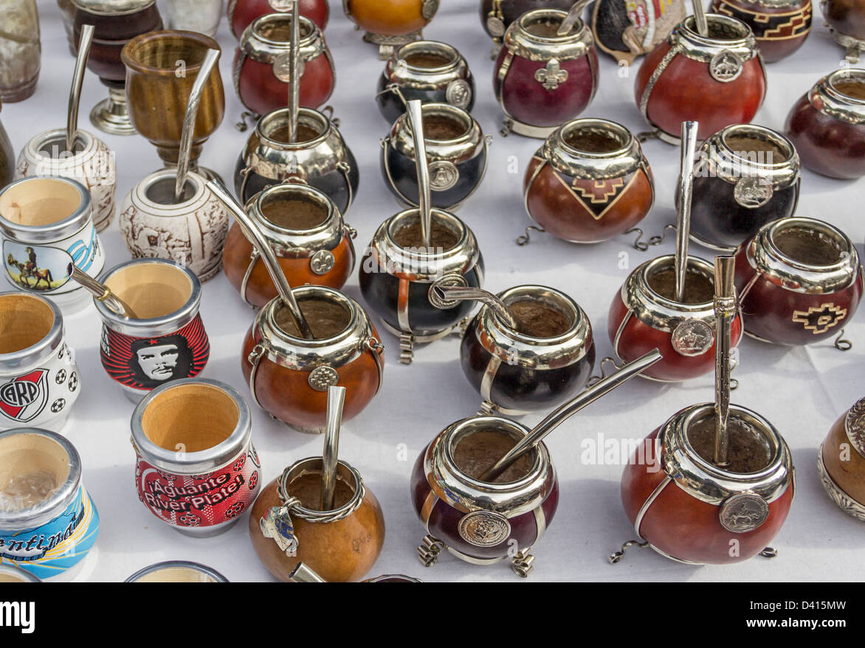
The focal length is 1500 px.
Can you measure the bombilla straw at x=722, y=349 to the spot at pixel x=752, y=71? Roughly 34.8 centimeters
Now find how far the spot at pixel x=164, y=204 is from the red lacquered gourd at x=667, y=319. Roughly 31.3 centimeters
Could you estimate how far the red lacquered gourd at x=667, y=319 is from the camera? Roughly 85.3 centimeters
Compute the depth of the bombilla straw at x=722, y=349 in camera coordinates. Roughly 75.6 centimeters
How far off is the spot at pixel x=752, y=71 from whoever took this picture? Roughly 104.1 centimeters
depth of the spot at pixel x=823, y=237 Roughly 90.9 centimeters
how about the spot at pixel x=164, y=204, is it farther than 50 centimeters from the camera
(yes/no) Yes
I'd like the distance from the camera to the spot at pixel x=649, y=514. Roughly 77.3 centimeters
